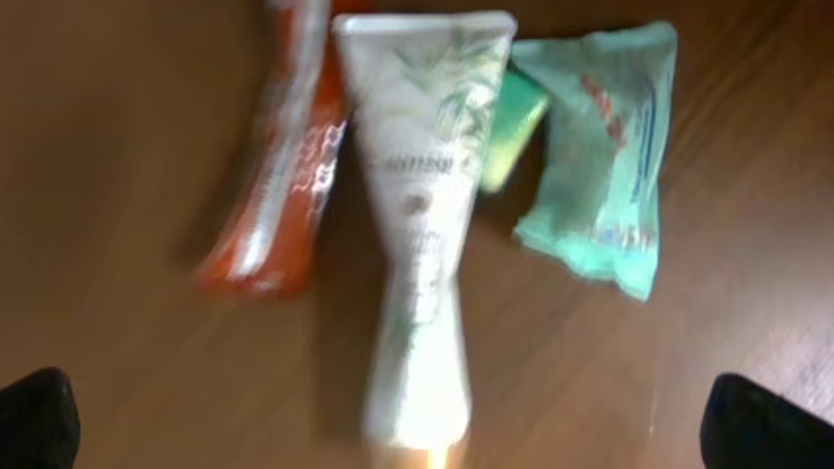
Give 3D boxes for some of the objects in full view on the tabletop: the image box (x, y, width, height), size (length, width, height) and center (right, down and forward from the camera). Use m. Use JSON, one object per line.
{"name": "teal plastic packet", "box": [512, 22, 165, 278], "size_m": [0.127, 0.073, 0.048], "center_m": [0.080, -0.037, 0.297]}

